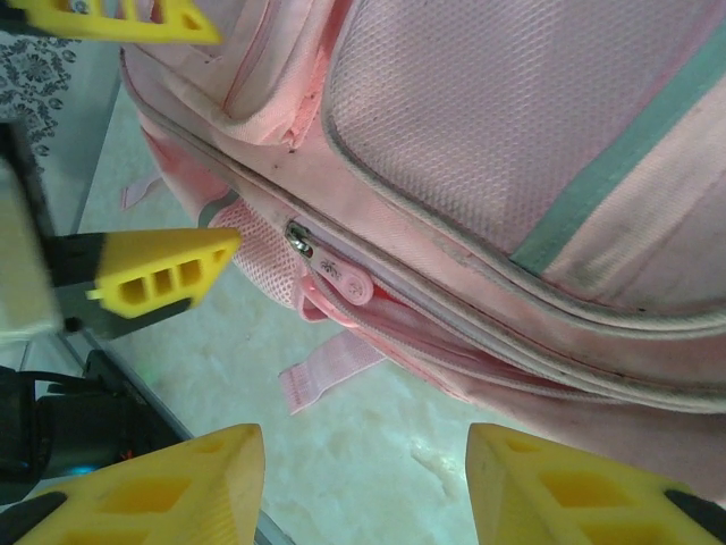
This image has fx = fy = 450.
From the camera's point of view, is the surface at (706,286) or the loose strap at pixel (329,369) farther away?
loose strap at pixel (329,369)
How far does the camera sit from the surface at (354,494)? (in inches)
9.1
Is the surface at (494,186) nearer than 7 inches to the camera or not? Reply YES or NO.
YES
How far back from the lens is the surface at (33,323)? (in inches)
5.5
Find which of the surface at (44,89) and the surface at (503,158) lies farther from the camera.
surface at (44,89)
